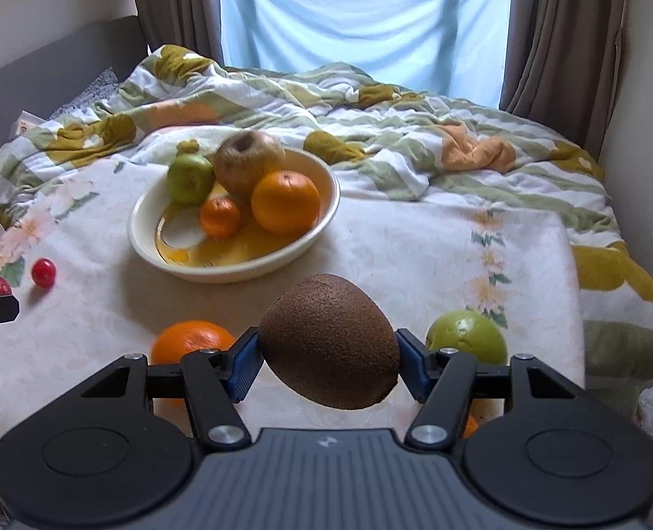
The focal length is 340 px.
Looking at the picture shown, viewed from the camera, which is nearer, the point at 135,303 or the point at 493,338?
the point at 493,338

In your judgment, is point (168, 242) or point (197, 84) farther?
point (197, 84)

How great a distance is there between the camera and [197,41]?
1276 mm

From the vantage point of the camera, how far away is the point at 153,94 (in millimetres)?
976

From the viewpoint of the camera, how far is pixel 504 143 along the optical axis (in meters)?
0.75

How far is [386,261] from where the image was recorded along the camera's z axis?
28.6 cm

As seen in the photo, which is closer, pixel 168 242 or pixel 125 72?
pixel 168 242

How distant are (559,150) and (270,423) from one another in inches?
40.06

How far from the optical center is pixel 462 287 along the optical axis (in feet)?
0.86

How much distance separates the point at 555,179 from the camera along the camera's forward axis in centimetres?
69.3

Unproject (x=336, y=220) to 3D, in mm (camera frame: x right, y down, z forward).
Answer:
(9, -42, 324)

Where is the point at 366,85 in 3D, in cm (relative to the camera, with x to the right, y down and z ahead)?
(14.0, -62.3, 108.0)

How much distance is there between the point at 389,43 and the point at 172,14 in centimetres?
99.1

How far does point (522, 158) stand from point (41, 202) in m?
1.01

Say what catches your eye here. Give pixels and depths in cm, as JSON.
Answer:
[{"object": "green apple", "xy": [467, 335], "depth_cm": 18.1}, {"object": "brown kiwi", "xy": [329, 340], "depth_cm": 10.9}]

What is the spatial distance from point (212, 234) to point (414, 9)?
1.35m

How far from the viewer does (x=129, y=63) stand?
1260 millimetres

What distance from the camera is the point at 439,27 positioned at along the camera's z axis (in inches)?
43.08
